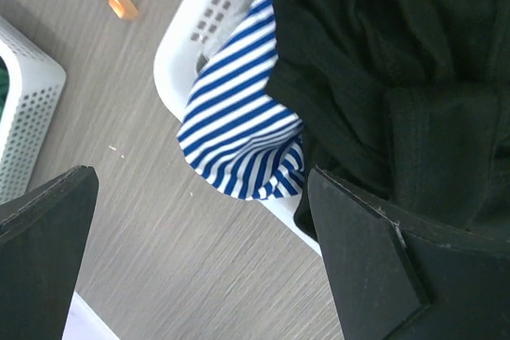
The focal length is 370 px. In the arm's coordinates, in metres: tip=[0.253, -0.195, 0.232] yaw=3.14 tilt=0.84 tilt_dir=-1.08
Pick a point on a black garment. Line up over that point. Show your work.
Black garment: pixel (395, 80)
Going straight down, the gripper lands at: (277, 134)
Gap right in the image ≈ 0.067 m
Gap up in the image ≈ 0.037 m
Image right, in the arm's axes = (cos(yaw), sin(yaw)) = (cos(3.14), sin(3.14)) = (-1.000, 0.002)
Image up, in the arm's axes = (-sin(yaw), cos(yaw)) = (-0.002, -1.000)
Move = gap right × image right + gap up × image up = 0.067 × (-1.000, 0.002) + 0.037 × (-0.002, -1.000) = (-0.067, -0.037) m
Target = tip + move = (0.253, -0.195) + (-0.067, -0.037) = (0.186, -0.232) m
Length of the move = √((-0.067)² + (-0.037)²) = 0.077 m
Lined up before the move (within 0.02 m)? 0.077 ≥ 0.02, so no
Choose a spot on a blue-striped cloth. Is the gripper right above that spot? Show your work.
Blue-striped cloth: pixel (239, 138)
Going straight down, the gripper lands at: (277, 134)
Gap right in the image ≈ -0.021 m
Gap up in the image ≈ -0.002 m
Image right, in the arm's axes = (cos(yaw), sin(yaw)) = (cos(3.14), sin(3.14)) = (-1.000, 0.002)
Image up, in the arm's axes = (-sin(yaw), cos(yaw)) = (-0.002, -1.000)
Move = gap right × image right + gap up × image up = -0.021 × (-1.000, 0.002) + (-0.002) × (-0.002, -1.000) = (0.021, 0.002) m
Target = tip + move = (0.253, -0.195) + (0.021, 0.002) = (0.274, -0.193) m
Length of the move = √(0.021² + 0.002²) = 0.021 m
Lined up (within 0.02 m)? 0.021 ≥ 0.02, so no
